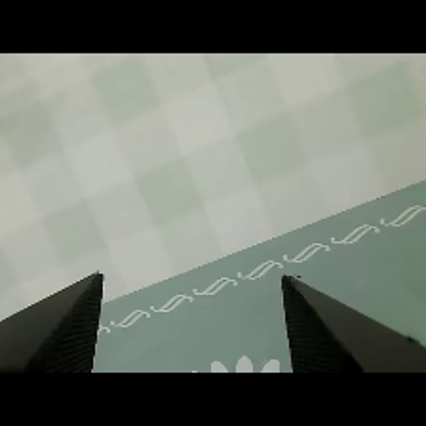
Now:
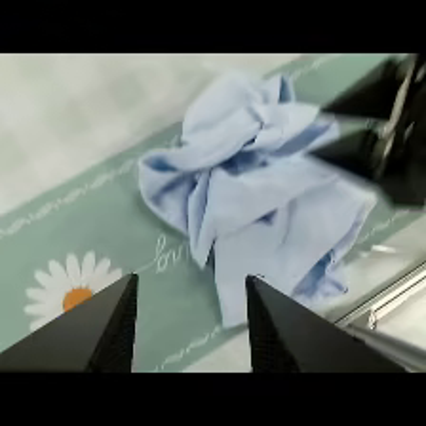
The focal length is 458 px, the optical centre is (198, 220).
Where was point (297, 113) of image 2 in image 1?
out of view
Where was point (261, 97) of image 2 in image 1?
out of view
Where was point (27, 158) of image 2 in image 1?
[204, 199]
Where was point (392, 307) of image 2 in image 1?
out of view
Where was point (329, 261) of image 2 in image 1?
out of view
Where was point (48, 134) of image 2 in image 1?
[241, 164]
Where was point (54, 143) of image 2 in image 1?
[247, 180]
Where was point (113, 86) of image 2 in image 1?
[358, 92]
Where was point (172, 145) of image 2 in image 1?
out of view
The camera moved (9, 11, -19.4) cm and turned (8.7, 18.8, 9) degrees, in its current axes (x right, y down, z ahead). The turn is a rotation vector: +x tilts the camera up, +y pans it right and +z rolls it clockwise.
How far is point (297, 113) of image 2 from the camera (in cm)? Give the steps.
Match in image 1: out of view, so can't triangulate
Depth ≈ 57.5 cm
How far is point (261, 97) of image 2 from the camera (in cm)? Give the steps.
Match in image 1: out of view, so can't triangulate
Depth ≈ 56.8 cm
